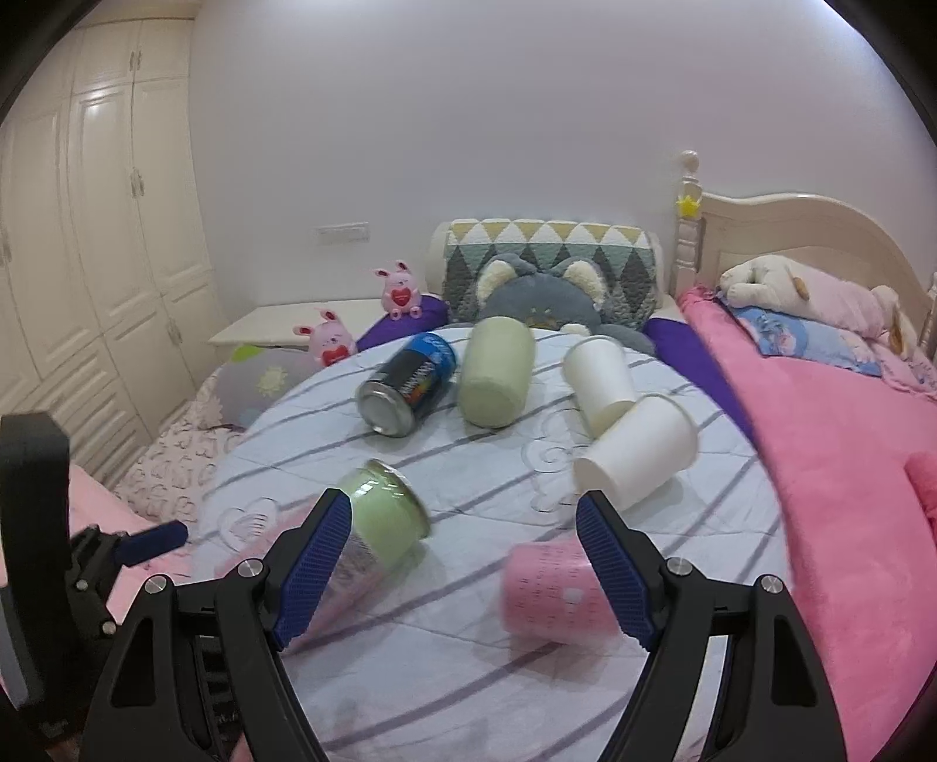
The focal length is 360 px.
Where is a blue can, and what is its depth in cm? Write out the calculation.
Pixel: (411, 382)
Endpoints: (387, 361), (432, 408)
Apparent size = √((432 − 387)² + (408 − 361)²) = 65 px
Real size ≈ 6.2 cm
Depth = focal length × real size / apparent size = 360 × 6.2 / 65 = 34.3 cm
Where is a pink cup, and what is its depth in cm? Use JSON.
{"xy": [554, 599], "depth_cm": 15.3}
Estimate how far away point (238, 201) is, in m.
1.268
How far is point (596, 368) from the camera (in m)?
0.316
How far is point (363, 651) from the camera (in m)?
0.173
